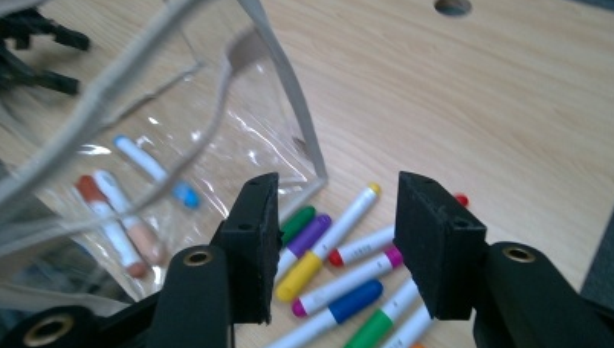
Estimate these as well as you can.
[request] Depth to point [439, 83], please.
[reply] 0.385 metres
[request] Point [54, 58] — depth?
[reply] 0.473 metres
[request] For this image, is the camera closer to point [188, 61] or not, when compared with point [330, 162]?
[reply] nope
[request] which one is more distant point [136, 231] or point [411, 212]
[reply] point [136, 231]
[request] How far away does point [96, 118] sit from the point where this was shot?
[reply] 0.131 metres
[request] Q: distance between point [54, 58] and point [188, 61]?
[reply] 0.205 metres
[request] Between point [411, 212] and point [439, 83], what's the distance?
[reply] 0.342 metres
